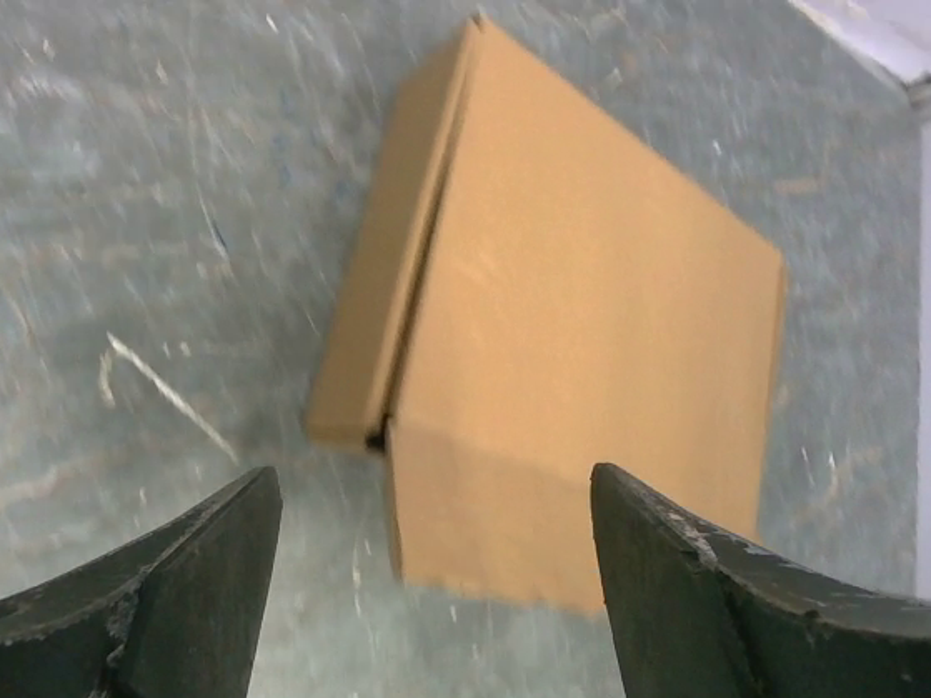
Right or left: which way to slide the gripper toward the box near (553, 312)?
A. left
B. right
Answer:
B
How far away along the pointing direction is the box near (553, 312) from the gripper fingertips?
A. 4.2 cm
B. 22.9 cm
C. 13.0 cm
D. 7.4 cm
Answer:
C
